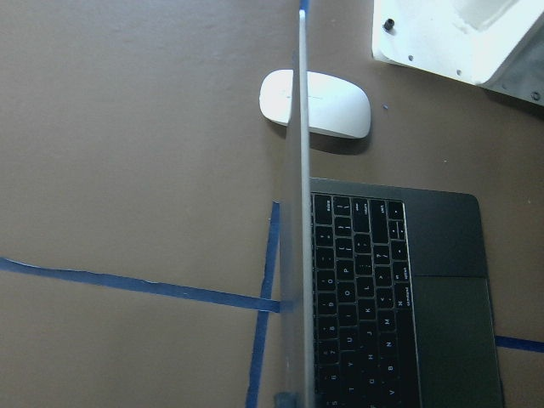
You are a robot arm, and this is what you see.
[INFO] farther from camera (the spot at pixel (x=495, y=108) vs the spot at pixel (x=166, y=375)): the spot at pixel (x=495, y=108)
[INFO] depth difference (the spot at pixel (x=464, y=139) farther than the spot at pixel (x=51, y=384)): 14 cm
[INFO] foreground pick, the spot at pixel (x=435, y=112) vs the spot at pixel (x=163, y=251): the spot at pixel (x=163, y=251)
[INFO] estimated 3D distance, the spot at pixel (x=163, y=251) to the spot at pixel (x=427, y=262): 23 cm
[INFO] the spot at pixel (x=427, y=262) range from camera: 36 cm
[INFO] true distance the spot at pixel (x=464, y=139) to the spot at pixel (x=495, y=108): 6 cm
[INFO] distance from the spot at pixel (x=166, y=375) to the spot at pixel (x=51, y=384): 8 cm
